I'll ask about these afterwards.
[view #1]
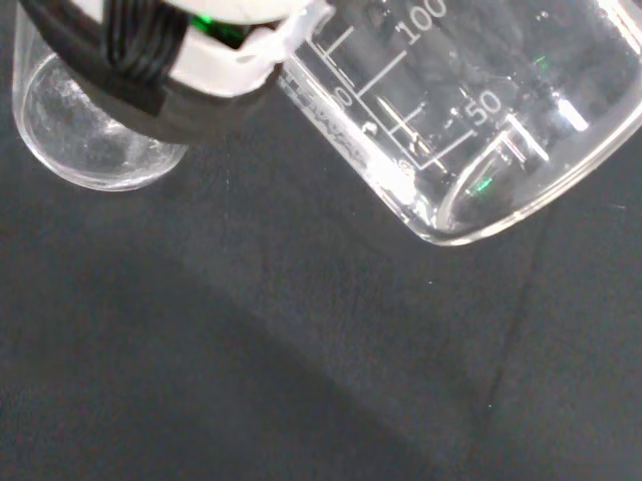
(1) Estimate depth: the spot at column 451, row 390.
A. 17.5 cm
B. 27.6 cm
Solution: B
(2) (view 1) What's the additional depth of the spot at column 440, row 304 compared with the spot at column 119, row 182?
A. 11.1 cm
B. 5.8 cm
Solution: B
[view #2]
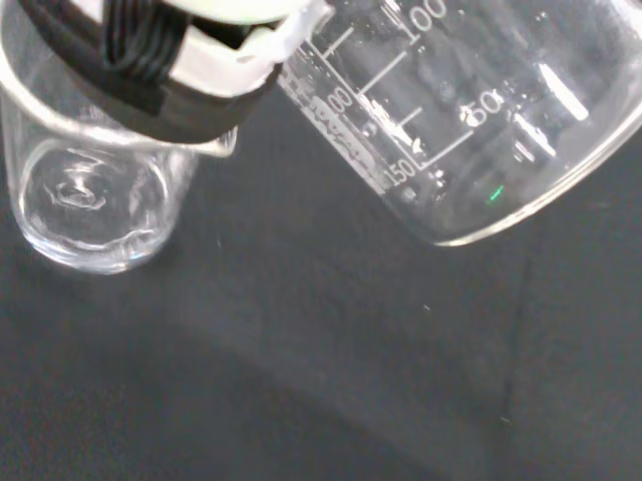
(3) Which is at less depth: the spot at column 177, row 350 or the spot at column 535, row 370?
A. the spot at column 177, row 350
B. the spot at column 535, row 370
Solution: A
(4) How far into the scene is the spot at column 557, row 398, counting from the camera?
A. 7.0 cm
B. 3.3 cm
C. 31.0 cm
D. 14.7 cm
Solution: C
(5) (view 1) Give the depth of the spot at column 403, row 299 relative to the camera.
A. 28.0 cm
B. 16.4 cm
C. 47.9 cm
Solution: A
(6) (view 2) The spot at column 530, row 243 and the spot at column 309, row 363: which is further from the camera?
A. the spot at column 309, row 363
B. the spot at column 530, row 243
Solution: B
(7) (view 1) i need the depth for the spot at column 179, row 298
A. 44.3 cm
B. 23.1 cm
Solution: B
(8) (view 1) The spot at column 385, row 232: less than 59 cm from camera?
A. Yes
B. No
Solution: A
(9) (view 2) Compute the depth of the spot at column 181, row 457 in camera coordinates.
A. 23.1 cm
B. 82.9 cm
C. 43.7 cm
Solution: A
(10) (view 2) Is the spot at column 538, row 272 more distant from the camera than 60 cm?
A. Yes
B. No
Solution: B
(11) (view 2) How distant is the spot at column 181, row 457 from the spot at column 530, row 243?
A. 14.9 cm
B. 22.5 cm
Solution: B
